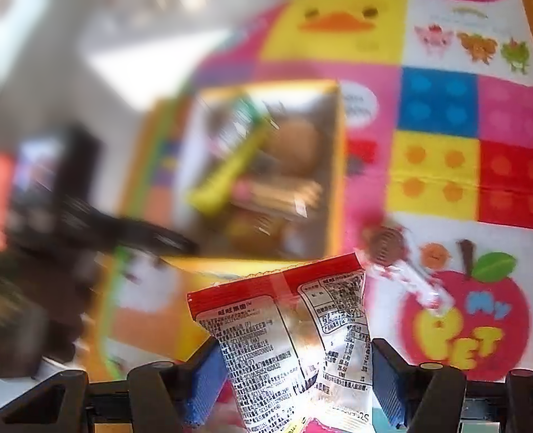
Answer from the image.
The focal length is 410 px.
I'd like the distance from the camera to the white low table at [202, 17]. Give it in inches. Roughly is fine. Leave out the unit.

31

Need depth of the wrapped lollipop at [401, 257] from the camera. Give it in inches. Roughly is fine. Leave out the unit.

15

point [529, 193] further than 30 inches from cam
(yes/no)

no

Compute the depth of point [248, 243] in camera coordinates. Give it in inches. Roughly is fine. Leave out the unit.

16

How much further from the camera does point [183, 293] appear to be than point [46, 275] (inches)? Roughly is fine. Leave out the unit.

7

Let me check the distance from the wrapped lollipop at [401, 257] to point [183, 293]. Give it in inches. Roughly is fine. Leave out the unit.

9

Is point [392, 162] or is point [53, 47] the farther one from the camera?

point [53, 47]

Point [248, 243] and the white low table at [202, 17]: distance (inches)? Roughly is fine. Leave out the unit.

24

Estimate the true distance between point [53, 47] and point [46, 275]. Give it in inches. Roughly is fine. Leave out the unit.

74

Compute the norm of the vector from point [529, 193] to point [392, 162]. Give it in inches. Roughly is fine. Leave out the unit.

6

